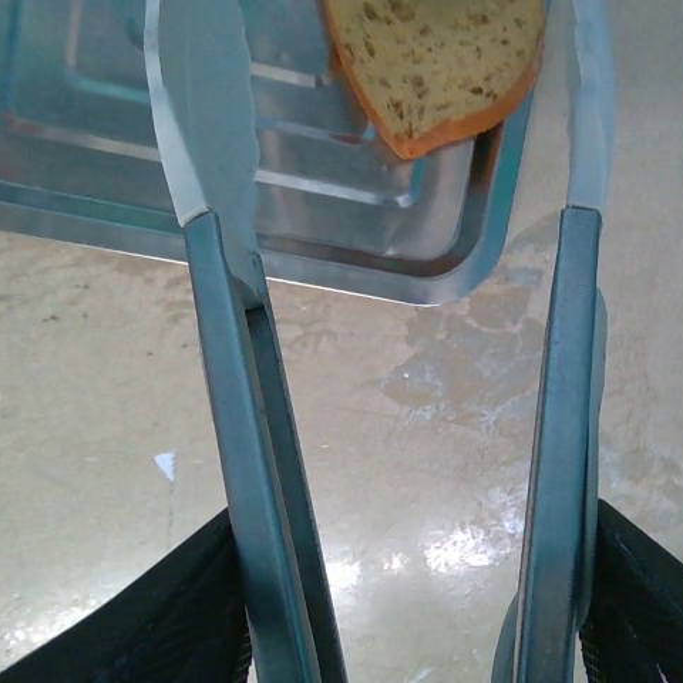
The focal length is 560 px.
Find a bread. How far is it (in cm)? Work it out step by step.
Pixel: (438, 70)
Opposite edges: (349, 79), (534, 79)
Size in the image = 534 − 349 = 185 px
Real size ≈ 7.6 cm
Depth = focal length × real size ÷ size in the image = 560 × 7.6 ÷ 185 = 23.0 cm
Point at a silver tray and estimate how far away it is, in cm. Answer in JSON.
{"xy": [56, 157], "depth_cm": 23.2}
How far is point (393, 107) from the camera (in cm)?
22.3
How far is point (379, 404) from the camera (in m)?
0.259
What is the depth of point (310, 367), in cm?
25.4
